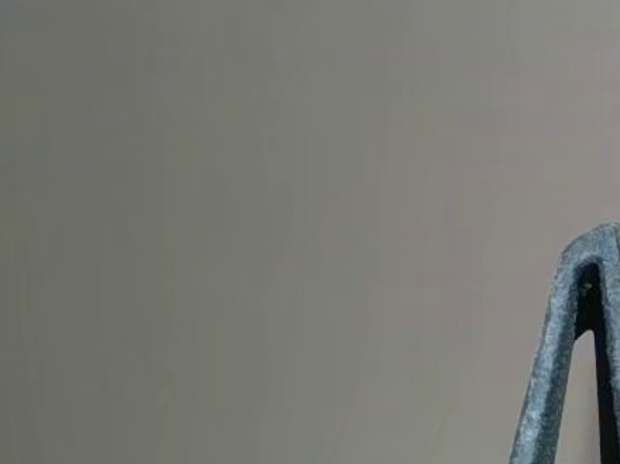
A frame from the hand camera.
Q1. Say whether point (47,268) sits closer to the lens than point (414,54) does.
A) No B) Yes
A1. A) No

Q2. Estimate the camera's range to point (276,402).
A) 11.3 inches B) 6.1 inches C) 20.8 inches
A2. C) 20.8 inches

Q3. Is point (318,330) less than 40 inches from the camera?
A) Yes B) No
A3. A) Yes

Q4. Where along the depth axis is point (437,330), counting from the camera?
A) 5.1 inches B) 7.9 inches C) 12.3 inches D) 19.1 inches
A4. D) 19.1 inches

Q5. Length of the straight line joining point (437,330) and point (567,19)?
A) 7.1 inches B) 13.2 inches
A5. A) 7.1 inches

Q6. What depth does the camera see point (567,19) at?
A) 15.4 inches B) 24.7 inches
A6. A) 15.4 inches

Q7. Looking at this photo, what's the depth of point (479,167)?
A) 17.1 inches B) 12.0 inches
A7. A) 17.1 inches

